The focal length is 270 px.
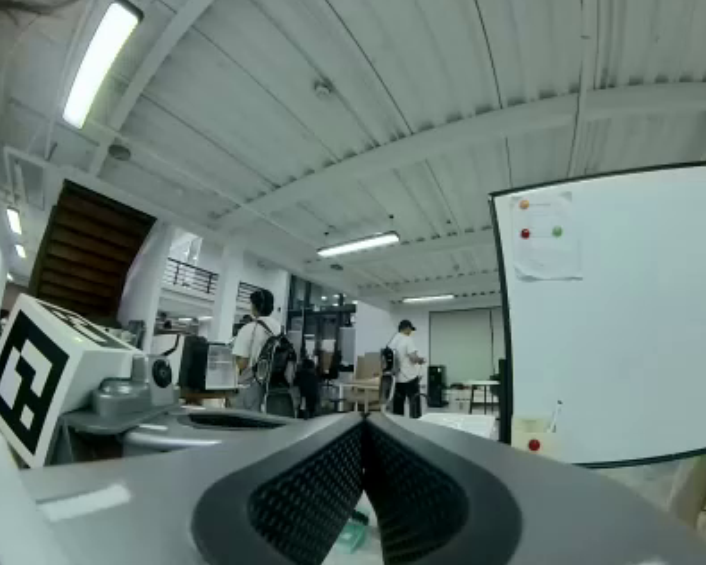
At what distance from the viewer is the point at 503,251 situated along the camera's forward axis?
0.733 metres

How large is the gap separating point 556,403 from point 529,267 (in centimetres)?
38.2

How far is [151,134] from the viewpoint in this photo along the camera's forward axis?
183.4 cm

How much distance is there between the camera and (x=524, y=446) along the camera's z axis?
0.505 meters

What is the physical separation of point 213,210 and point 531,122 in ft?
10.612

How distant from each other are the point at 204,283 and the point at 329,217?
2.044m

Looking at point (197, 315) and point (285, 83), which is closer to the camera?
point (285, 83)

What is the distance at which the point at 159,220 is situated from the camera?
3025mm

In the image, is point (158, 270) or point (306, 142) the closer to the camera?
point (306, 142)

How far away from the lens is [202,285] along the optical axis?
3.574 m

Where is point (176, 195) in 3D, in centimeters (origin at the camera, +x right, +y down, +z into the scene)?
(-193.9, -94.8, 262.7)

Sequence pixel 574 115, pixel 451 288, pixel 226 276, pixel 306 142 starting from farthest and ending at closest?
pixel 451 288
pixel 226 276
pixel 306 142
pixel 574 115

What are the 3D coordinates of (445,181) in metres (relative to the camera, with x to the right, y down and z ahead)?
(0.859, -0.954, 2.353)

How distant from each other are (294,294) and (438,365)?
2.476 meters

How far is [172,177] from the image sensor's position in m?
2.387

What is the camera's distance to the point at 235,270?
3.270 metres

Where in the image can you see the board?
(660, 313)

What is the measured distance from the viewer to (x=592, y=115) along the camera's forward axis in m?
1.167
